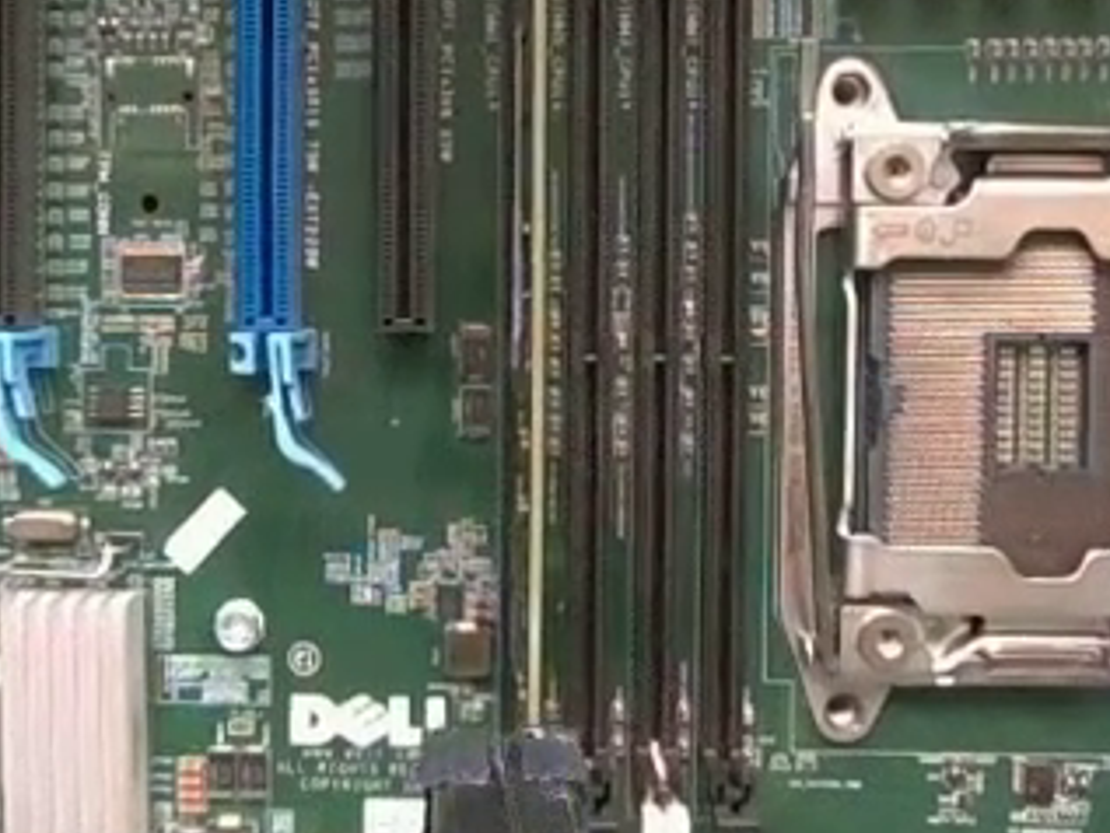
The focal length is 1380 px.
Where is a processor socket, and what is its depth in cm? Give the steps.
Position in the image: (1048, 421)
Edges: (1042, 682), (1047, 126)
Size in pixels = sqrt((1047 - 1042)^2 + (682 - 126)^2) = 556 px
Actual size: about 8.3 cm
Distance from the camera = focal length * actual size / size in pixels = 1380 * 8.3 / 556 = 20.6 cm
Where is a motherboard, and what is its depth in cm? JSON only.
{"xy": [712, 386], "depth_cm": 20.8}
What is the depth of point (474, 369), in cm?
21.2
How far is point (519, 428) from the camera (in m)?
0.210
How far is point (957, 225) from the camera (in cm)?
20.3
